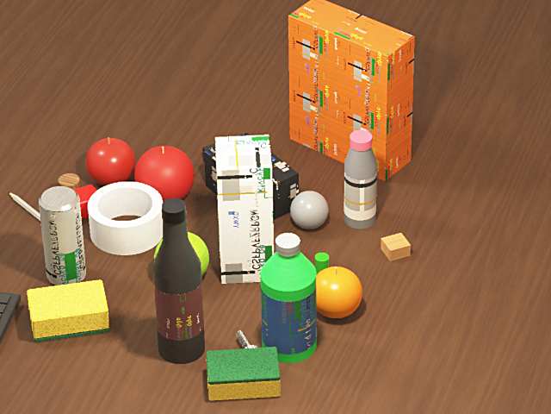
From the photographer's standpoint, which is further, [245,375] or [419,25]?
[419,25]

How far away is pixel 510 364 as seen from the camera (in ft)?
8.558

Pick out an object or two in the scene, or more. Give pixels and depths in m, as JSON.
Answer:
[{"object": "pencil", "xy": [26, 206], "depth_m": 2.871}, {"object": "sponge", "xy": [68, 310], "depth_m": 2.644}]

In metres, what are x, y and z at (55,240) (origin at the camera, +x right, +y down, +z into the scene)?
(-0.287, 0.043, 2.690)

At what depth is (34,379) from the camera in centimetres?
260.0

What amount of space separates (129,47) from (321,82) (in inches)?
16.86

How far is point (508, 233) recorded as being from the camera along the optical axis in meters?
2.819

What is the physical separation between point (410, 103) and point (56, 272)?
0.556 metres

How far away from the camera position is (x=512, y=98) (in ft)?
10.084

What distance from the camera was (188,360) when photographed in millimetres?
2617

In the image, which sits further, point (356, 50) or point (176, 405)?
point (356, 50)

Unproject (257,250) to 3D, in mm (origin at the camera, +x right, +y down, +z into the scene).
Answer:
(-23, 57, 2711)

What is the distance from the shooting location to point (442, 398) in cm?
256.1

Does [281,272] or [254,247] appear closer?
[281,272]

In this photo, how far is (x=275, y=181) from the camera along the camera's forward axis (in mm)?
2818

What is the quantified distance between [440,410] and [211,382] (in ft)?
0.935

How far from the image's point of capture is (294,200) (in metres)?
2.815

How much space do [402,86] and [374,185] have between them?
15.1 centimetres
